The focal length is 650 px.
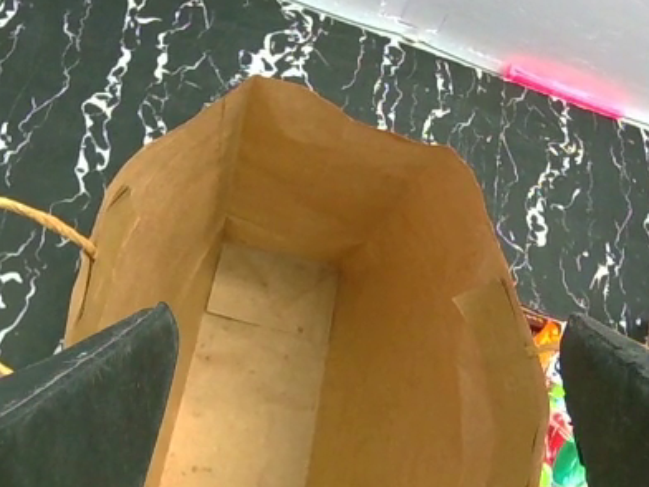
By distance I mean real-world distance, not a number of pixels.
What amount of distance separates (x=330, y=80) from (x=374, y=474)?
0.401 m

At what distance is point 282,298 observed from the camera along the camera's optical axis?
571 millimetres

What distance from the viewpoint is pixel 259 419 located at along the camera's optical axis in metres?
0.528

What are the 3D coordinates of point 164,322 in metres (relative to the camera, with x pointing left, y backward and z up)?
(0.035, -0.145, -0.017)

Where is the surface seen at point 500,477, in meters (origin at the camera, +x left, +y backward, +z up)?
(-0.090, -0.324, -0.119)

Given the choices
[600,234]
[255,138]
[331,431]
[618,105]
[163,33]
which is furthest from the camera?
[618,105]

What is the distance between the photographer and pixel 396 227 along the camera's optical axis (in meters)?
0.444

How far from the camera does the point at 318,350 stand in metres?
0.561

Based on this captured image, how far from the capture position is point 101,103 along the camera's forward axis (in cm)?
59.5

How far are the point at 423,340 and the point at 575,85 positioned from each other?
480 millimetres

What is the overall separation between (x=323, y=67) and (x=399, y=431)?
1.310 feet

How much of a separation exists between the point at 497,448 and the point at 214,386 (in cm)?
26.4

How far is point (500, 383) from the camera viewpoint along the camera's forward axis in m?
0.343

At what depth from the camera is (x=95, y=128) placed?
0.585 meters

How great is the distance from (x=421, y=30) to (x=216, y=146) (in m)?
0.420

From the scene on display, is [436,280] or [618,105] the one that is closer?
[436,280]

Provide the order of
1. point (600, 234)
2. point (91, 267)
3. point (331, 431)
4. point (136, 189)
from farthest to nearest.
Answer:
point (600, 234) > point (331, 431) > point (136, 189) > point (91, 267)

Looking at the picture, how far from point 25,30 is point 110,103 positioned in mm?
101

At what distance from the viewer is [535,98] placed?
74.0 cm

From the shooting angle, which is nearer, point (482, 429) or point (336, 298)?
point (482, 429)

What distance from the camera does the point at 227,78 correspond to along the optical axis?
2.098 ft

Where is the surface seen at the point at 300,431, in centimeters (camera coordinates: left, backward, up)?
(1.9, -53.2, -15.3)

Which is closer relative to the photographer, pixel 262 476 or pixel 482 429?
pixel 482 429
